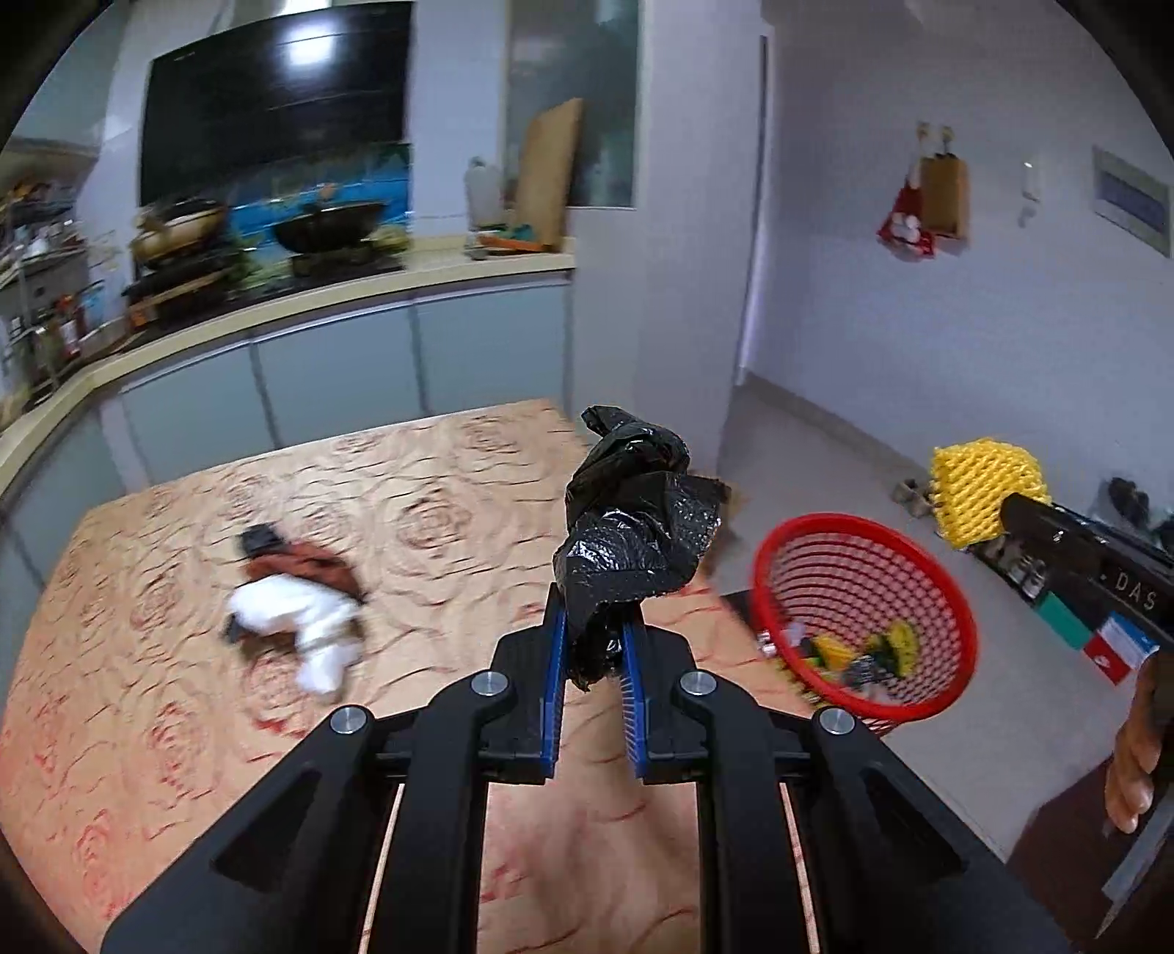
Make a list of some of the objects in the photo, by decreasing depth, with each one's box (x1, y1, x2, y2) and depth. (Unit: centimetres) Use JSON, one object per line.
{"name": "red bag", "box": [878, 127, 936, 258], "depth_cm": 123.4}
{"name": "wooden cutting board", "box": [514, 98, 583, 250], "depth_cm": 87.6}
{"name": "black wok", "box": [273, 201, 386, 254], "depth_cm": 76.7}
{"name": "red plastic basket", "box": [751, 514, 977, 733], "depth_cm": 37.9}
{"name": "brown cloth", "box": [245, 542, 366, 603], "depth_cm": 23.5}
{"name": "white plastic bag", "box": [229, 575, 360, 695], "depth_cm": 20.9}

